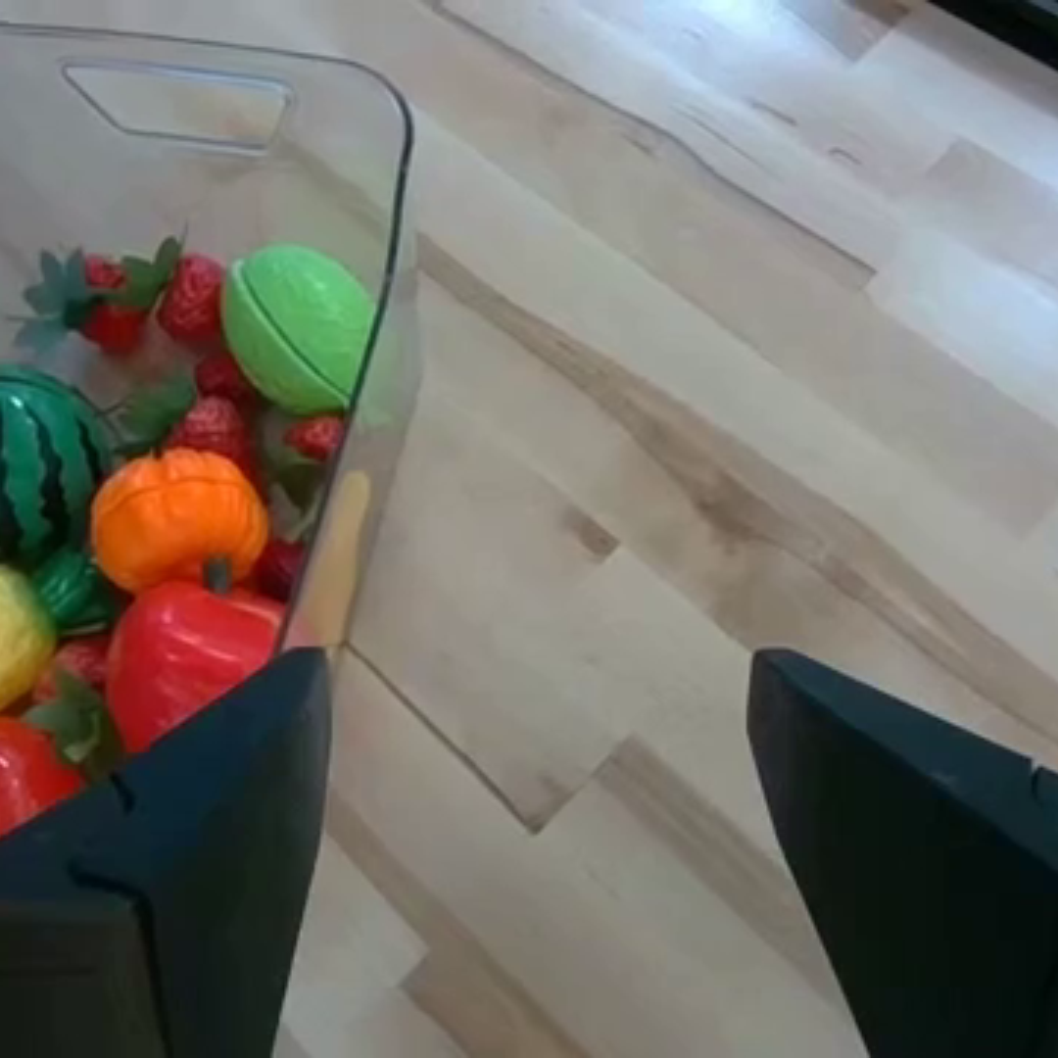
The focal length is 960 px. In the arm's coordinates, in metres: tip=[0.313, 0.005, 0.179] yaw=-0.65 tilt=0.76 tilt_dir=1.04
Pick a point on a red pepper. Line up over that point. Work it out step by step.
Red pepper: at (195, 633)
Where the gripper would land: (587, 830)
Gap right in the picture ≈ -0.103 m
Gap up in the picture ≈ 0.048 m
Picture right, in the arm's axes = (cos(yaw), sin(yaw)) = (cos(-0.65), sin(-0.65)) = (0.796, -0.605)
Picture up, in the arm's axes = (-sin(yaw), cos(yaw)) = (0.605, 0.796)
Move = gap right × picture right + gap up × picture up = -0.103 × (0.796, -0.605) + 0.048 × (0.605, 0.796) = (-0.053, 0.101) m
Goal = tip + move = (0.313, 0.005) + (-0.053, 0.101) = (0.260, 0.106) m
Distance to move = √((-0.053)² + 0.101²) = 0.114 m
Lined up already (within 0.02 m)? 0.114 ≥ 0.02, so no
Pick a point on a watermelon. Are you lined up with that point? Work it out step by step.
Watermelon: at (4, 445)
Where the gripper would land: (587, 830)
Gap right in the picture ≈ -0.166 m
Gap up in the picture ≈ 0.105 m
Picture right, in the arm's axes = (cos(yaw), sin(yaw)) = (cos(-0.65), sin(-0.65)) = (0.796, -0.605)
Picture up, in the arm's axes = (-sin(yaw), cos(yaw)) = (0.605, 0.796)
Move = gap right × picture right + gap up × picture up = -0.166 × (0.796, -0.605) + 0.105 × (0.605, 0.796) = (-0.069, 0.184) m
Goal = tip + move = (0.313, 0.005) + (-0.069, 0.184) = (0.244, 0.189) m
Distance to move = √((-0.069)² + 0.184²) = 0.197 m
Lined up (within 0.02 m)? 0.197 ≥ 0.02, so no
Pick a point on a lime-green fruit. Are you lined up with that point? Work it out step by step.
Lime-green fruit: at (298, 307)
Where the gripper would land: (587, 830)
Gap right in the picture ≈ -0.085 m
Gap up in the picture ≈ 0.159 m
Picture right, in the arm's axes = (cos(yaw), sin(yaw)) = (cos(-0.65), sin(-0.65)) = (0.796, -0.605)
Picture up, in the arm's axes = (-sin(yaw), cos(yaw)) = (0.605, 0.796)
Move = gap right × picture right + gap up × picture up = -0.085 × (0.796, -0.605) + 0.159 × (0.605, 0.796) = (0.029, 0.178) m
Goal = tip + move = (0.313, 0.005) + (0.029, 0.178) = (0.342, 0.183) m
Distance to move = √(0.029² + 0.178²) = 0.180 m
Lined up (within 0.02 m)? 0.180 ≥ 0.02, so no
